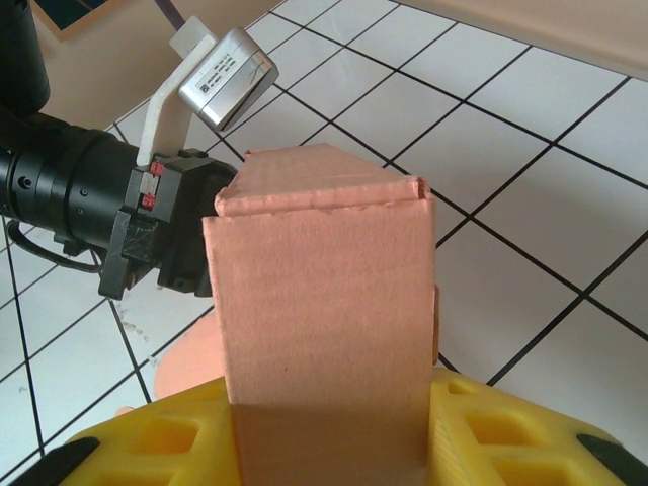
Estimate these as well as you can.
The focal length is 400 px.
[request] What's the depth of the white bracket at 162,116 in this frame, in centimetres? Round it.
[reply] approx. 18 cm
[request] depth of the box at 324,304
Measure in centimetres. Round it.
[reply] approx. 7 cm
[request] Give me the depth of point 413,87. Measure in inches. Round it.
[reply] approx. 17 in
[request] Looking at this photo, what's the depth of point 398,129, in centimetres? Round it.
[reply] approx. 41 cm
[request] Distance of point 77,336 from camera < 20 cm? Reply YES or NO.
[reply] NO
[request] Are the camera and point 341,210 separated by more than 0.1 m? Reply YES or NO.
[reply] NO
